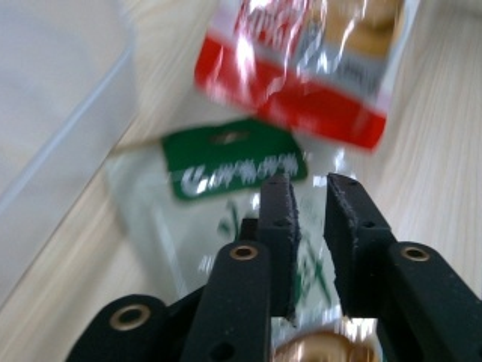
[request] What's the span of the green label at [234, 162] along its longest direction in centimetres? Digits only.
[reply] 7.2
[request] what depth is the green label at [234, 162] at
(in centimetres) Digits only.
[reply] 17.3
